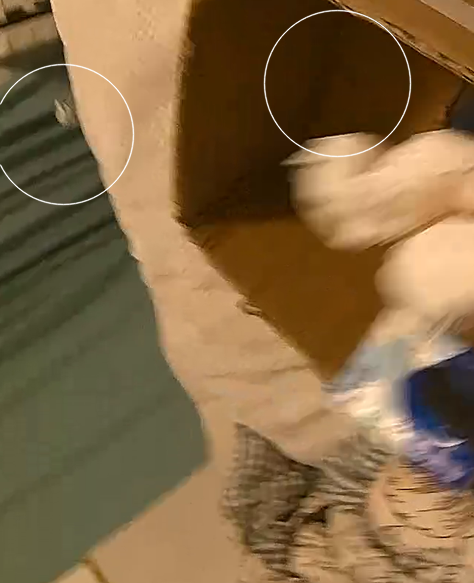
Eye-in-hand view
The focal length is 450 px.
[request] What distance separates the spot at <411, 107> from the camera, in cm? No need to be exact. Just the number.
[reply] 27
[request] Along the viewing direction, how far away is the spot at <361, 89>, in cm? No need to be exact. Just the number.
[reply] 29
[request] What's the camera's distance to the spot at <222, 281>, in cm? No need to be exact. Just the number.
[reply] 59
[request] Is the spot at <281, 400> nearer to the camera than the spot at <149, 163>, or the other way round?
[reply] spot at <149, 163>
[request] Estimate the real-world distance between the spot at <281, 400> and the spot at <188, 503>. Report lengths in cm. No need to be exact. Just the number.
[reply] 56
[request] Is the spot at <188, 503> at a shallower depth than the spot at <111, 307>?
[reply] Yes
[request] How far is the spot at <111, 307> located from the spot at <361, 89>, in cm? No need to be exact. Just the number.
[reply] 183
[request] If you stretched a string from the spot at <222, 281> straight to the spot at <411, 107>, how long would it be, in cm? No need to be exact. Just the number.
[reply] 36
